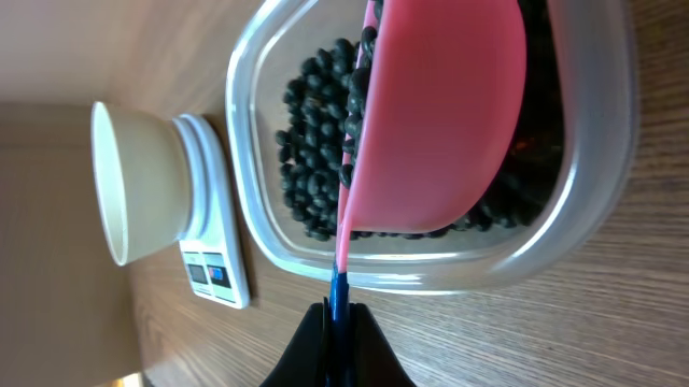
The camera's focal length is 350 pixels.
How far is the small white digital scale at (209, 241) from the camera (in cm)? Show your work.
Real size ≈ 21.3 cm
Opposite edges: (187, 114), (219, 302)
Size in pixels = √((219 − 187)² + (302 − 114)²) = 191 px
Distance = focal length × real size / size in pixels = 350 × 21.3 / 191 = 39.0 cm
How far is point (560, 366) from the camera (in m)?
0.145
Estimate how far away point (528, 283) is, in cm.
15.1
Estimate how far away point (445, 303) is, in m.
0.185
